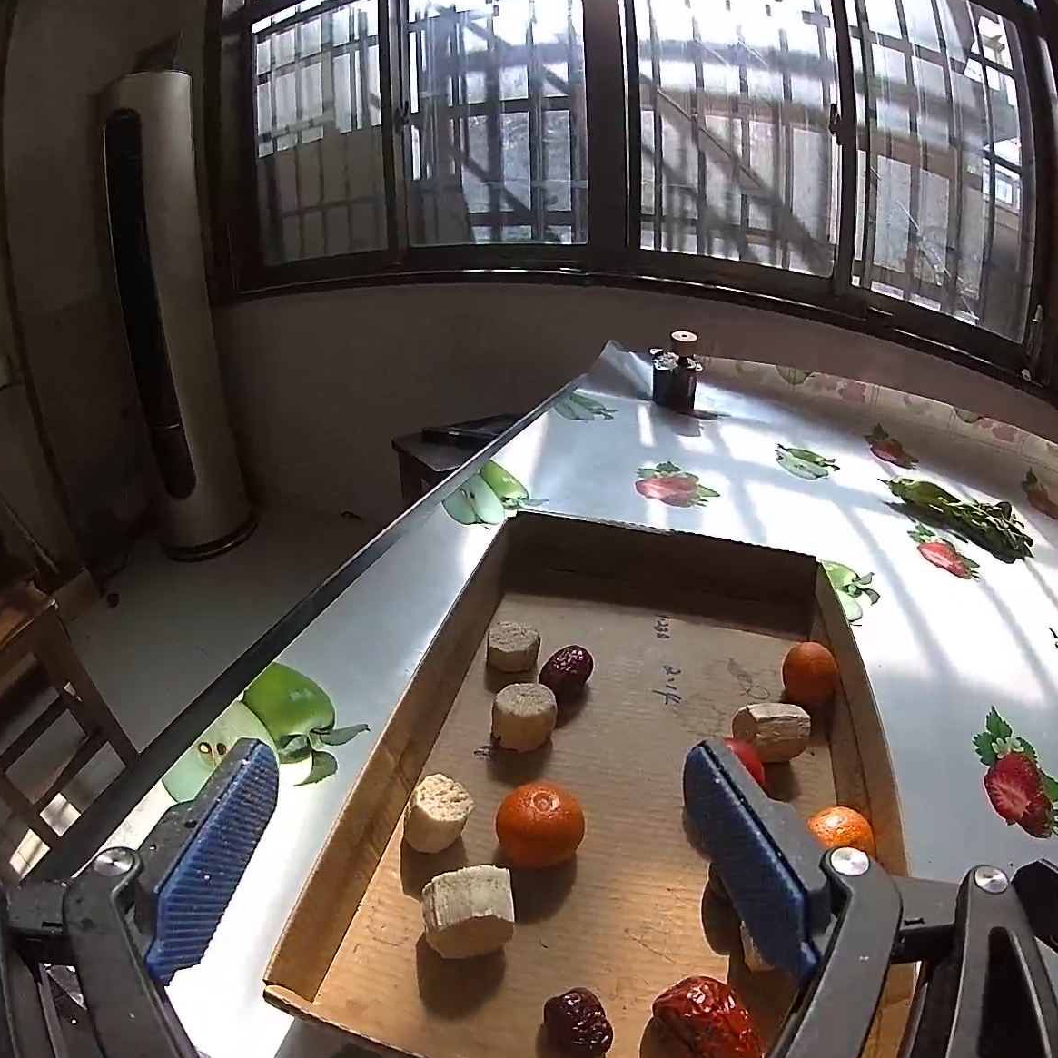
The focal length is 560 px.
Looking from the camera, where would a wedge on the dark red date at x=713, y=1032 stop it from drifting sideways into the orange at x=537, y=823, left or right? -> left
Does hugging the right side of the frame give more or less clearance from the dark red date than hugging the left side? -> less
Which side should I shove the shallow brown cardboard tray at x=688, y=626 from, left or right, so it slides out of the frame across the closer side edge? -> left
